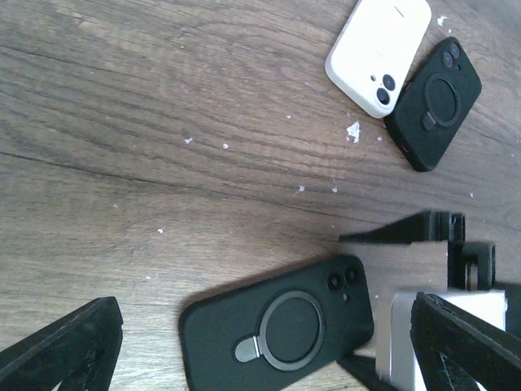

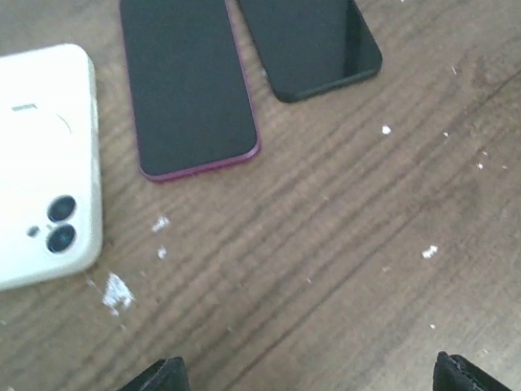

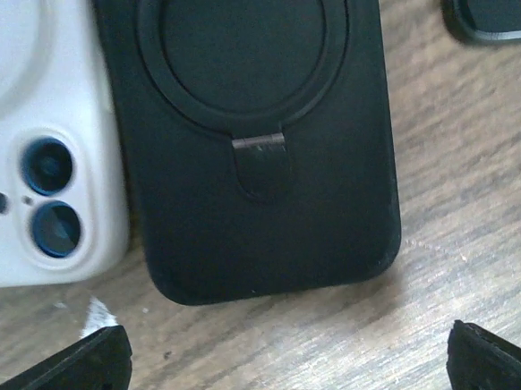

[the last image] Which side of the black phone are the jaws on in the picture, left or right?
left

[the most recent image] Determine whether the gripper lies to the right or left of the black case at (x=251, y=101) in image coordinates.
right

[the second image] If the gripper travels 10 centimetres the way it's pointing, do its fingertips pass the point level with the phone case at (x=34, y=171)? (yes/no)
no

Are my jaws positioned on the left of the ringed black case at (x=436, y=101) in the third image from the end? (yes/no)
yes

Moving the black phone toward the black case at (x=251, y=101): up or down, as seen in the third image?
down

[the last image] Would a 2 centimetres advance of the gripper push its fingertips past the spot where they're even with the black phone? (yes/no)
no

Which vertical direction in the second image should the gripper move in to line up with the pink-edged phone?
up

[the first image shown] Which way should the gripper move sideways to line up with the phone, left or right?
right

